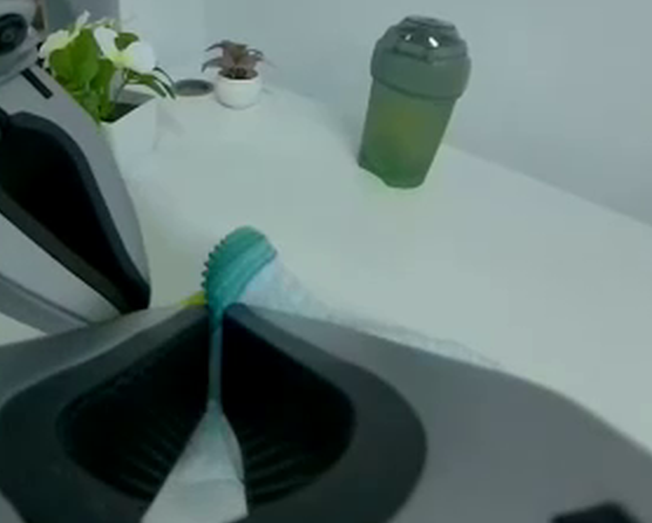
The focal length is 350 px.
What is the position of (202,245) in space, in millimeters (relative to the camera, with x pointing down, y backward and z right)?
(-9, -260, -91)

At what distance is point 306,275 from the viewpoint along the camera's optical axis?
0.264 m

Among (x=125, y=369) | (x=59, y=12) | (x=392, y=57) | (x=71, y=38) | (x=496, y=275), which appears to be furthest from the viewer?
(x=59, y=12)

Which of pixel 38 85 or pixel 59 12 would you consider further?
pixel 59 12

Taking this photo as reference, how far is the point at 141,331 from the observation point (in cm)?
9.2

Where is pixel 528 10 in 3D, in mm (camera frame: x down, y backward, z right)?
(-275, -353, 270)

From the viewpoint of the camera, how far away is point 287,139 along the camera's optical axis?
15.05 inches

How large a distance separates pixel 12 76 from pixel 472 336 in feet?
0.983

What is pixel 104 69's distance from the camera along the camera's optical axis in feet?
0.649

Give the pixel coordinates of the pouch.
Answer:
[233, 261]

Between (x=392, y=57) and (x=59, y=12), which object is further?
(x=59, y=12)

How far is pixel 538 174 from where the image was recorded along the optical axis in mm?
485

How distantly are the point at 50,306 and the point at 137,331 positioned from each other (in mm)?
36

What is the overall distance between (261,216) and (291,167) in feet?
0.265

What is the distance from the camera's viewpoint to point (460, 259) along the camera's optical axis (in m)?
0.304

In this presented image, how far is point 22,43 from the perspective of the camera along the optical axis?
79 millimetres

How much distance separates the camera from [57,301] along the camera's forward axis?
98mm

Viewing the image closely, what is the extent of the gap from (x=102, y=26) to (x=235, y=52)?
193mm
